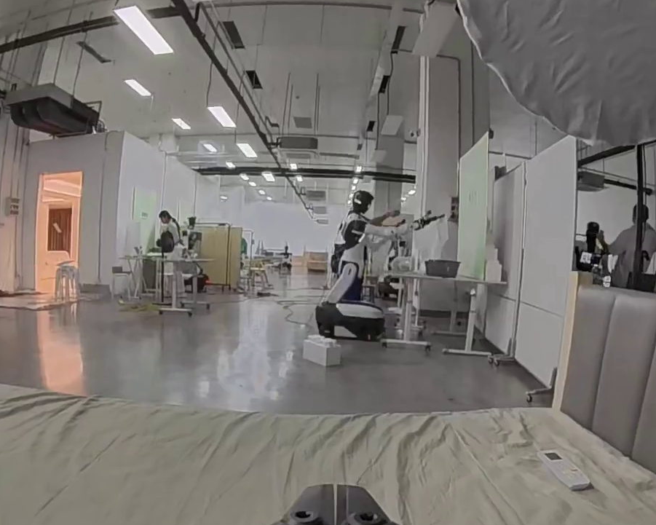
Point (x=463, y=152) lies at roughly 596.2 cm from the camera.
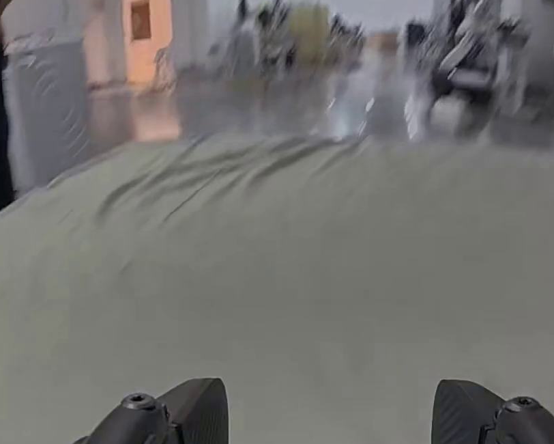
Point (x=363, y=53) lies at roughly 682.5 cm from the camera.
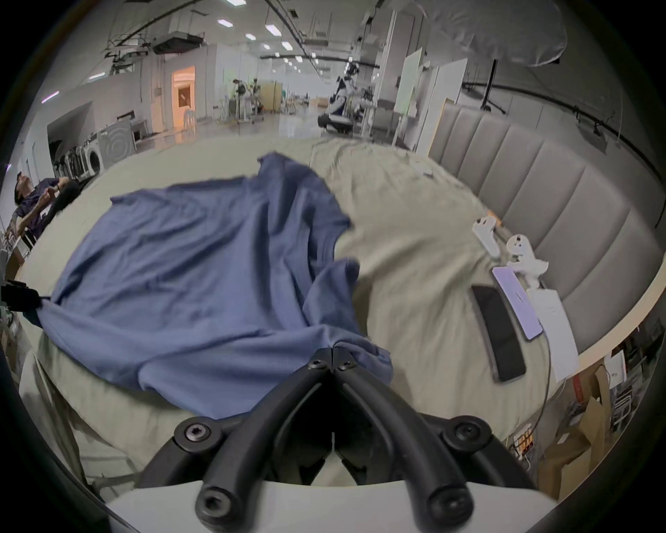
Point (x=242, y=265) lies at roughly 23.6 cm from the camera.
